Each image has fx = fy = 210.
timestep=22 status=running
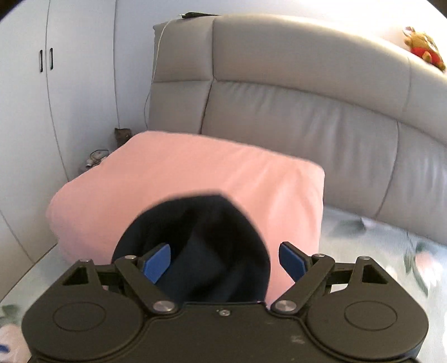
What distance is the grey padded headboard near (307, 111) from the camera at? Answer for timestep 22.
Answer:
56.8 centimetres.
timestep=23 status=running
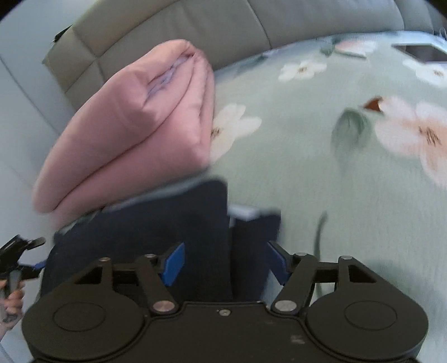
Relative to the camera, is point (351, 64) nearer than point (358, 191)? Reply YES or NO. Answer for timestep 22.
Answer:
YES.
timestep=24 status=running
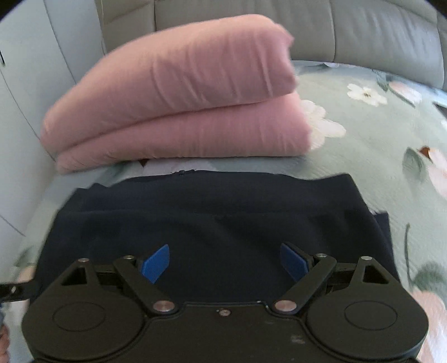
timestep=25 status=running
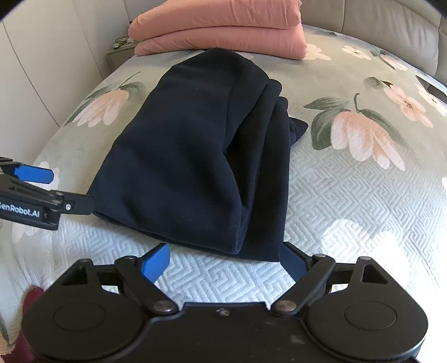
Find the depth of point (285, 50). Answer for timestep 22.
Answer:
51.2 centimetres.
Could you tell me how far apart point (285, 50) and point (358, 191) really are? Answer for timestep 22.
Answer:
50.4 centimetres.
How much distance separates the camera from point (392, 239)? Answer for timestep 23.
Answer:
13.4 centimetres.
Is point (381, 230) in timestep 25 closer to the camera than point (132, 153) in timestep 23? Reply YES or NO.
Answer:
YES.
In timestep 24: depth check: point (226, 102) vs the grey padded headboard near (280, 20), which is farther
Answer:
The grey padded headboard near (280, 20).
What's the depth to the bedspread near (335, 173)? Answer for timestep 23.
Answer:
20.5 centimetres.
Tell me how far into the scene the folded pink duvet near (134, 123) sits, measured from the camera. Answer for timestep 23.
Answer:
27.3 centimetres.
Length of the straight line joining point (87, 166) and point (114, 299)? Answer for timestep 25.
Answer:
26.2 centimetres.
